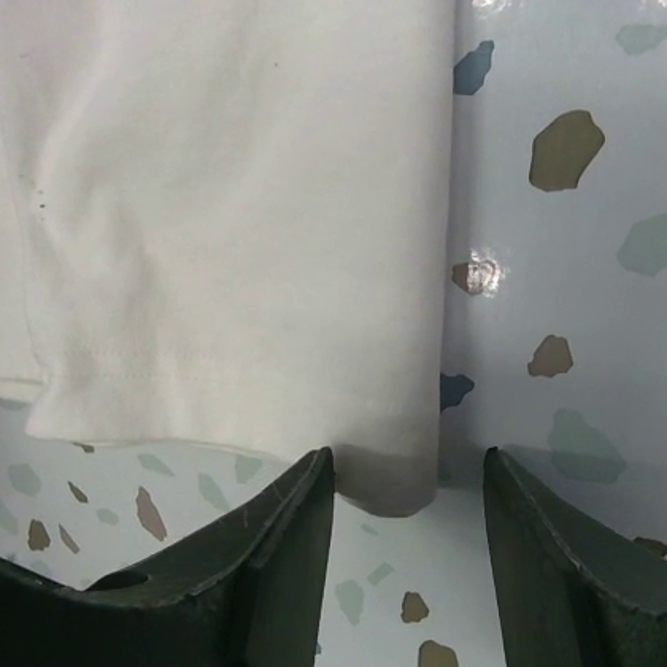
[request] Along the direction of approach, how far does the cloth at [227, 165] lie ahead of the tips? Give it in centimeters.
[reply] ~5.2 cm
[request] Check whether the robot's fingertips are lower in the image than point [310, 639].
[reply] no
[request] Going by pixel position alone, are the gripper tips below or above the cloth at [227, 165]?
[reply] below
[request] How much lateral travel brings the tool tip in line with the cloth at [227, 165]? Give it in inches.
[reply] left by 1.7 in
